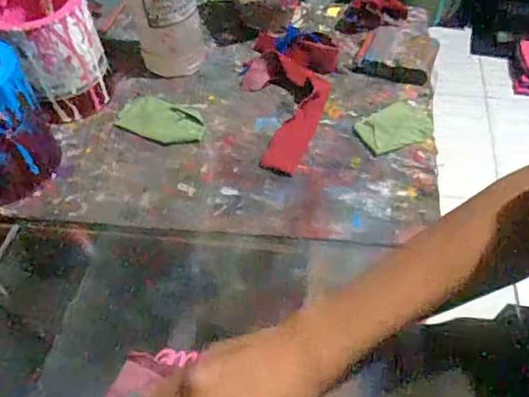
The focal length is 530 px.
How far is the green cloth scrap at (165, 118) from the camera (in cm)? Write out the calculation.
Opposite edges: (120, 110), (204, 135)
Real size: about 10.7 cm
Size in pixels = sqrt((204 - 120)^2 + (135 - 110)^2) = 88 px
Distance from the camera = focal length * real size / size in pixels = 530 * 10.7 / 88 = 64.4 cm
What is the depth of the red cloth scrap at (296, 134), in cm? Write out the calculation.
Opposite edges: (301, 29), (262, 167)
Real size: about 17.7 cm
Size in pixels = sqrt((301 - 262)^2 + (167 - 29)^2) = 143 px
Distance from the camera = focal length * real size / size in pixels = 530 * 17.7 / 143 = 65.6 cm
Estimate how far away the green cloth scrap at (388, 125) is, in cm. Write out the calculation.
Opposite edges: (358, 139), (430, 115)
Real size: about 9.0 cm
Size in pixels = sqrt((430 - 358)^2 + (139 - 115)^2) = 76 px
Distance from the camera = focal length * real size / size in pixels = 530 * 9.0 / 76 = 62.8 cm
